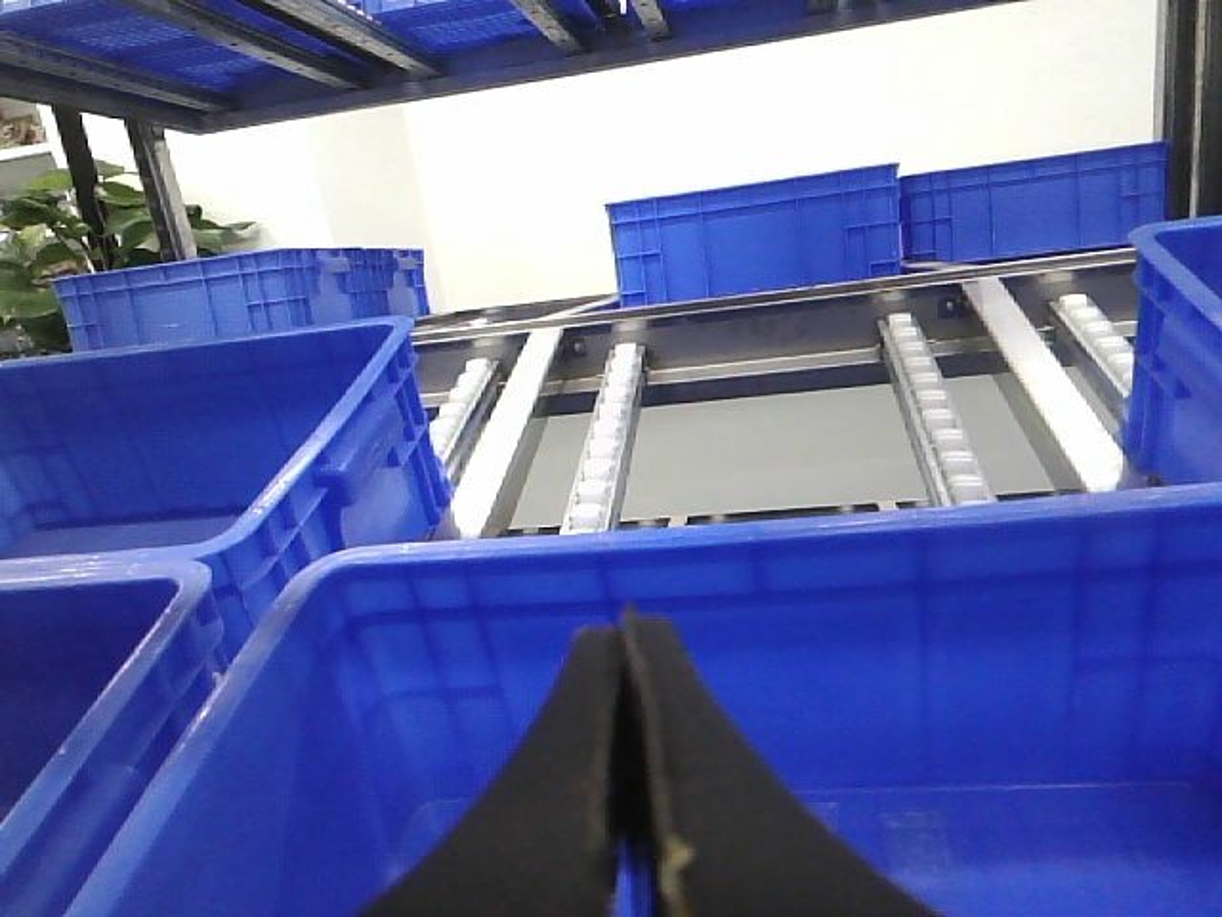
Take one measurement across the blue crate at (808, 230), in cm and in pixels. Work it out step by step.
Physical size ≈ 42.1 cm
Opposite edges: (618, 257), (898, 218)
Size in the image = √((898 - 618)² + (257 - 218)²) = 283 px
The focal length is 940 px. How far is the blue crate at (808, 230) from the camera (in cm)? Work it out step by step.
Depth = focal length × physical size / size in the image = 940 × 42.1 / 283 = 139.8 cm
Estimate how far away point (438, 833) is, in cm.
49.4
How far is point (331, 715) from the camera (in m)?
0.441
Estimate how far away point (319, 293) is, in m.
1.619
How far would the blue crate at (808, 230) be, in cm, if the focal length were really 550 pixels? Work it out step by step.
Depth = focal length × physical size / size in the image = 550 × 42.1 / 283 = 81.8 cm
